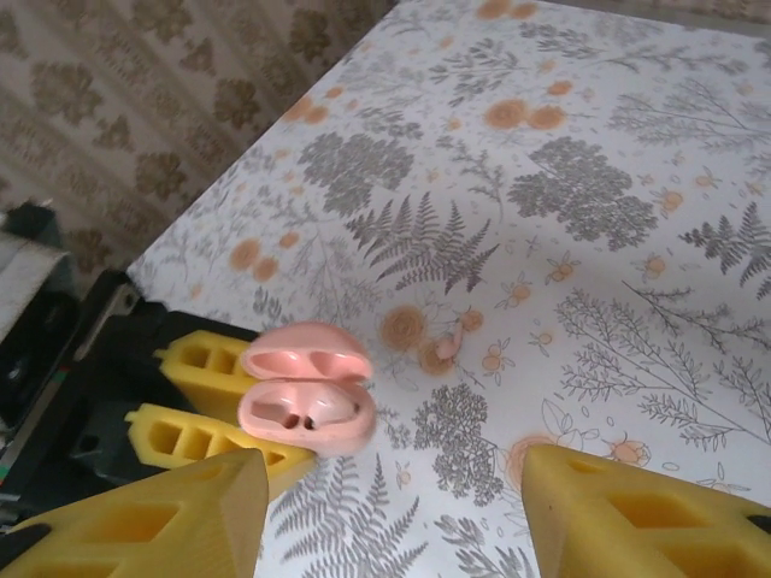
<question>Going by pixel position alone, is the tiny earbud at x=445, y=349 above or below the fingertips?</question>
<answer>Above</answer>
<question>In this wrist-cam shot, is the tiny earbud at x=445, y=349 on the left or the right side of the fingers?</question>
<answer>Right</answer>
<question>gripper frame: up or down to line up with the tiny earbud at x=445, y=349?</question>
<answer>Down</answer>
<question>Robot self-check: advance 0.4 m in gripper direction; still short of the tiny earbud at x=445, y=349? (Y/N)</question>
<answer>N</answer>
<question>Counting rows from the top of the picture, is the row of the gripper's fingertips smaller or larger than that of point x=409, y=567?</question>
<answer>Smaller</answer>
